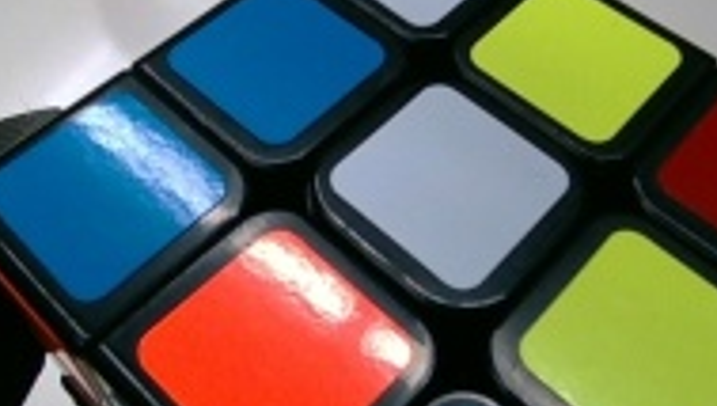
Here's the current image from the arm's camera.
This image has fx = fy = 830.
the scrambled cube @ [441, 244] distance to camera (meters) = 0.070
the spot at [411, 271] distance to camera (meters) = 0.069
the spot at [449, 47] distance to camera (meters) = 0.081
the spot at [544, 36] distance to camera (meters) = 0.082
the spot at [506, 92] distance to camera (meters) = 0.078
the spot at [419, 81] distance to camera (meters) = 0.080
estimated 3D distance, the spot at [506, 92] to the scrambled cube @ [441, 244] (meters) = 0.018
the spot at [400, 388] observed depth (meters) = 0.065
